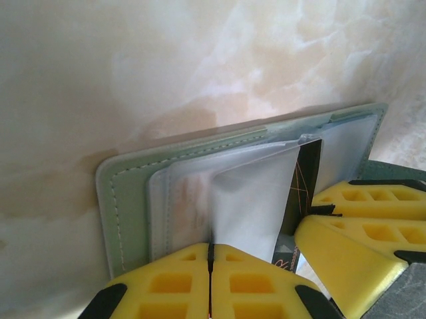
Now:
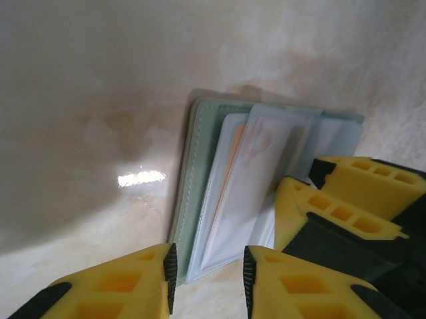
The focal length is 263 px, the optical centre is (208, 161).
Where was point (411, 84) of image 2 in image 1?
out of view
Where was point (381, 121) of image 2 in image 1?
[399, 115]
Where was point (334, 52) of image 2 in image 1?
[334, 37]
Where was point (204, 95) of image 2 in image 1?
[98, 146]
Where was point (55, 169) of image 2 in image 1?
out of view
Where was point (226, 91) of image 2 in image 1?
[144, 131]
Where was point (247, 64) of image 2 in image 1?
[177, 81]
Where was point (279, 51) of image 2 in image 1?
[238, 50]
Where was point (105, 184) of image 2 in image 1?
out of view
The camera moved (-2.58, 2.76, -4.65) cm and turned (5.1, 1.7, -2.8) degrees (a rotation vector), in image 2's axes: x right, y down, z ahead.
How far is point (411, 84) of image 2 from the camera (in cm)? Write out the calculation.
In image 1: out of view, so can't triangulate
Estimated depth ≈ 25.2 cm
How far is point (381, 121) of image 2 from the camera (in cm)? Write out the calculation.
In image 1: (399, 115)
Lens distortion: small
Without the rotation = (399, 115) rotated by (-5.1, -1.7, 2.8) degrees = (387, 148)
Disparity in y = 148 − 121 = 27 px
Pixels from centre = 148 − 161 = -13 px
Depth = (focal length × move down − pixels from centre × move ahead) ÷ disparity = (263 × 2.76 − (-13) × (-4.65)) ÷ 27 = (725.88 − 60.45) ÷ 27 = 665.43 ÷ 27 = 24.6 cm
